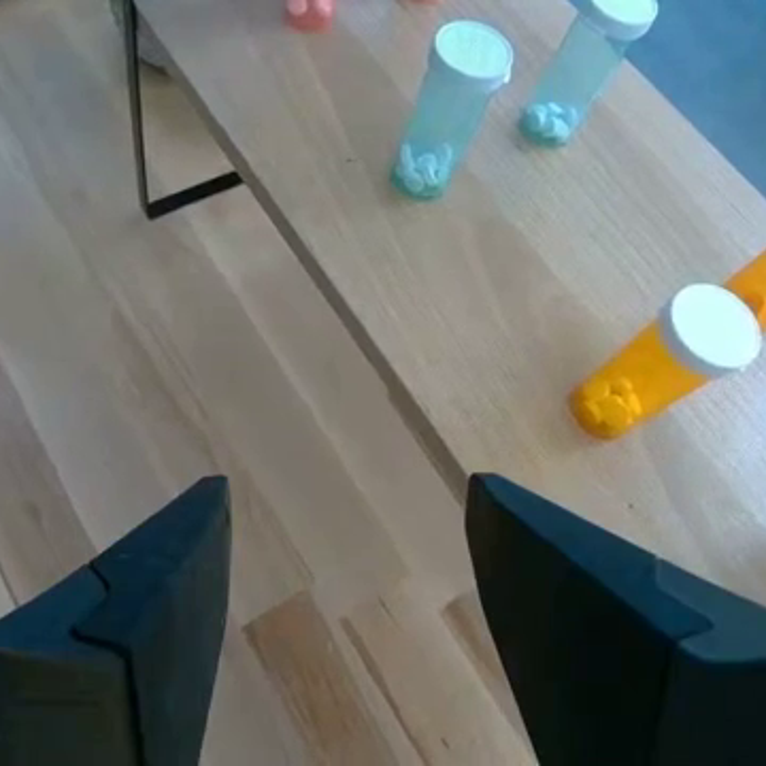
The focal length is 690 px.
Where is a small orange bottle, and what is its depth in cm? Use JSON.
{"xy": [694, 347], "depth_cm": 18.4}
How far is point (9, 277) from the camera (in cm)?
39.7
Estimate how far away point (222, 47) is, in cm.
29.1
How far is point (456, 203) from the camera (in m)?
0.273
